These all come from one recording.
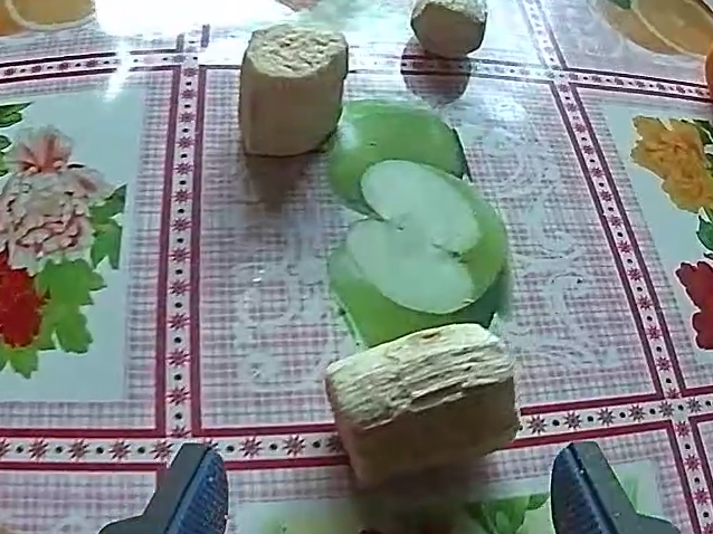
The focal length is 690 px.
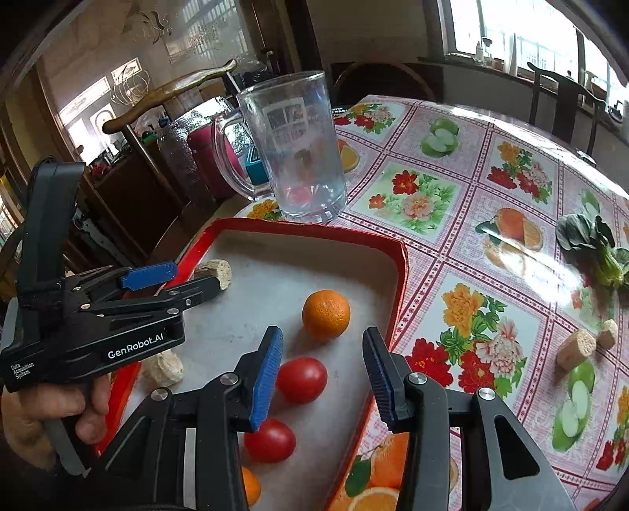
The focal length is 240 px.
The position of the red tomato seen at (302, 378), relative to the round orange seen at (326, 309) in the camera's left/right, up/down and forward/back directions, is 15 mm left, 40 mm down and 23 mm back.
